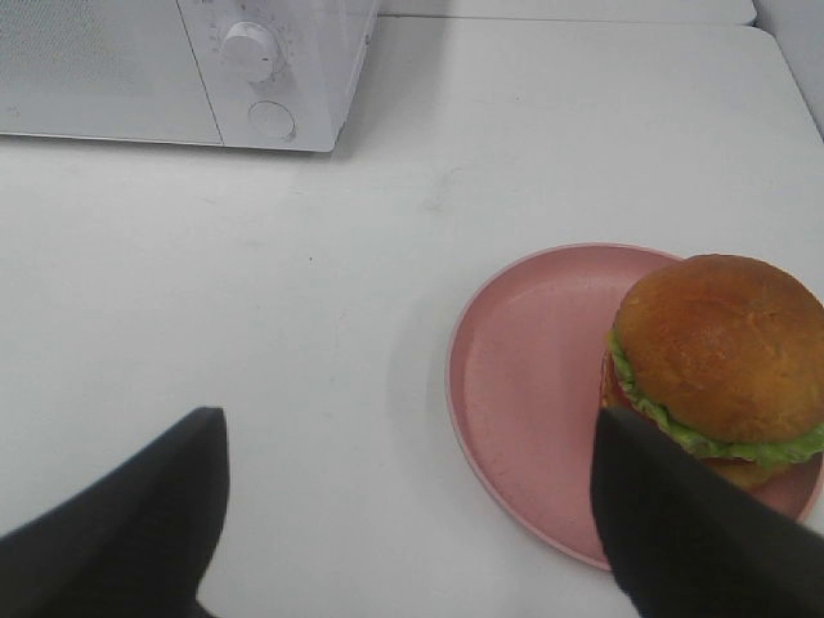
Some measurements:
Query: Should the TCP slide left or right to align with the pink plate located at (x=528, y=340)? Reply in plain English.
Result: For alignment with the pink plate located at (x=528, y=340), the direction of travel is right.
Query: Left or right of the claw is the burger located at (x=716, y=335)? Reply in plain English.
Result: From the hand's current position, the burger located at (x=716, y=335) is to the right.
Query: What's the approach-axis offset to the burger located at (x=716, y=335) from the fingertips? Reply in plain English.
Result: Only counting the approach direction, the burger located at (x=716, y=335) is forward of the fingertip plane by 15 cm.
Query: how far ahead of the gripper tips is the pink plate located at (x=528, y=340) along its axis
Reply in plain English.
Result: The axial distance from the jaws to the pink plate located at (x=528, y=340) is 26 cm.
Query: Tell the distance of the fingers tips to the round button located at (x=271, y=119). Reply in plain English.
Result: Measured from the fingertips, the round button located at (x=271, y=119) is 43 cm away.
